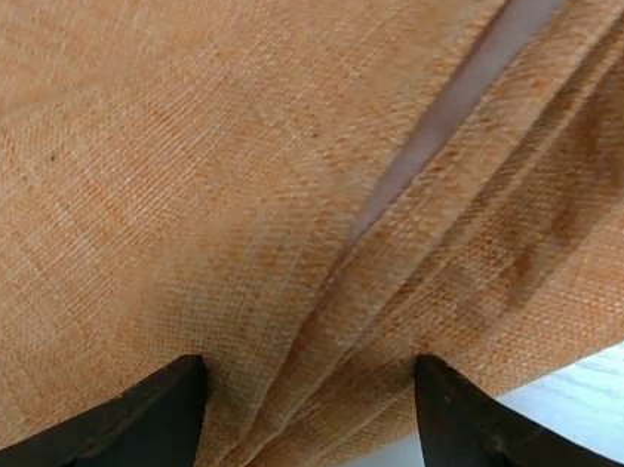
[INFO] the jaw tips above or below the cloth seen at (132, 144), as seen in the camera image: below
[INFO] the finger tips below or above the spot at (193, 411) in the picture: above
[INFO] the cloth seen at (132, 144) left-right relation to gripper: left
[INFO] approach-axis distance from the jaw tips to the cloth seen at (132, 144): 6.0 cm
